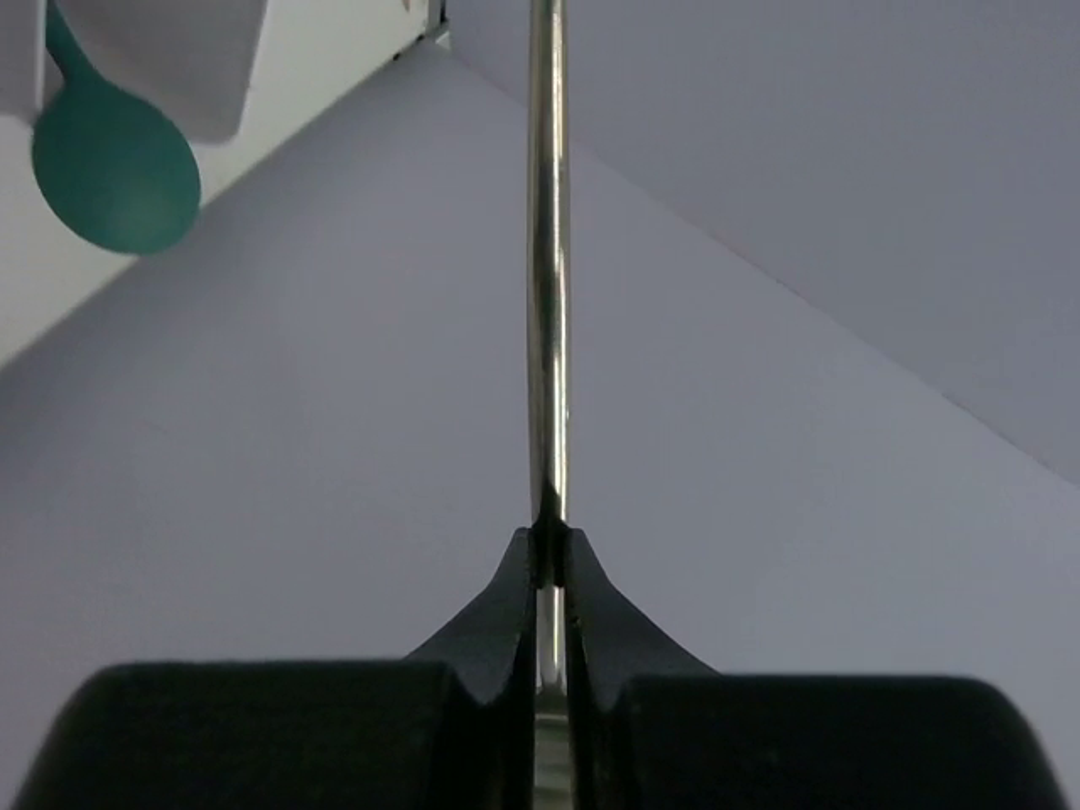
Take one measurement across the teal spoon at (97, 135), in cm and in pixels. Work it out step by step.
True size ≈ 3.5 cm
Endpoints: (41, 192), (137, 97)
Size in pixels = √((137 - 41)² + (192 - 97)²) = 135 px
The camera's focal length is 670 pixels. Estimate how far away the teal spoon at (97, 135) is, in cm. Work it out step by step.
Depth = focal length × true size / size in pixels = 670 × 3.5 / 135 = 17.4 cm
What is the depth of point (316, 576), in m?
0.405
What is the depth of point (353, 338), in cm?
45.4
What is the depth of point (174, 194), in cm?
19.1
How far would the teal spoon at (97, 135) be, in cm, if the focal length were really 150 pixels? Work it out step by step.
Depth = focal length × true size / size in pixels = 150 × 3.5 / 135 = 3.9 cm
